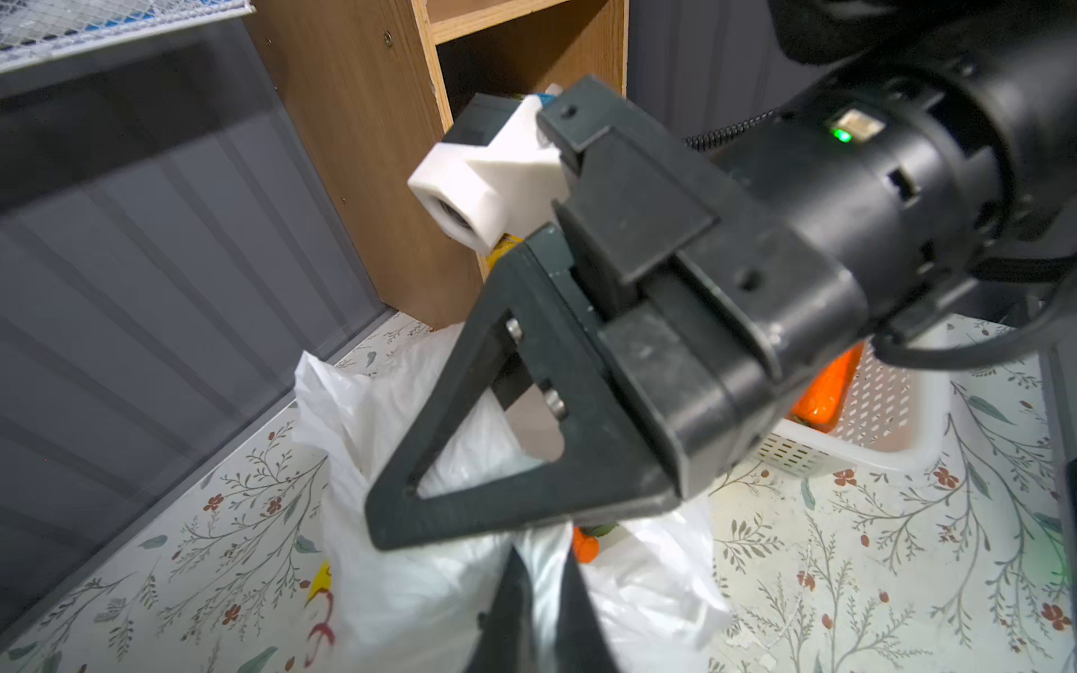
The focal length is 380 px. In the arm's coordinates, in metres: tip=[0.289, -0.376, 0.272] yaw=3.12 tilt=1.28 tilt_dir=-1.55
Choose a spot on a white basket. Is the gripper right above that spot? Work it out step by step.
White basket: pixel (888, 433)
Going straight down, the gripper lands at: (535, 555)
Error right in the picture ≈ 0.236 m
Error up in the picture ≈ 0.119 m
Picture right, in the arm's axes = (cos(yaw), sin(yaw)) = (cos(3.12), sin(3.12)) = (-1.000, 0.022)
Picture up, in the arm's axes = (-sin(yaw), cos(yaw)) = (-0.022, -1.000)
Move = error right × picture right + error up × picture up = 0.236 × (-1.000, 0.022) + 0.119 × (-0.022, -1.000) = (-0.239, -0.114) m
Goal = tip + move = (0.289, -0.376) + (-0.239, -0.114) = (0.050, -0.490) m
Distance to move = √((-0.239)² + (-0.114)²) = 0.265 m
Lined up (within 0.02 m)? 0.265 ≥ 0.02, so no
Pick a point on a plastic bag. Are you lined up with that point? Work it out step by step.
Plastic bag: pixel (432, 606)
Going straight down, the gripper lands at: (535, 555)
Error right in the picture ≈ -0.028 m
Error up in the picture ≈ -0.008 m
Picture right, in the arm's axes = (cos(yaw), sin(yaw)) = (cos(3.12), sin(3.12)) = (-1.000, 0.022)
Picture up, in the arm's axes = (-sin(yaw), cos(yaw)) = (-0.022, -1.000)
Move = error right × picture right + error up × picture up = -0.028 × (-1.000, 0.022) + (-0.008) × (-0.022, -1.000) = (0.028, 0.007) m
Goal = tip + move = (0.289, -0.376) + (0.028, 0.007) = (0.317, -0.369) m
Distance to move = √(0.028² + 0.007²) = 0.029 m
Lined up (within 0.02 m)? 0.029 ≥ 0.02, so no
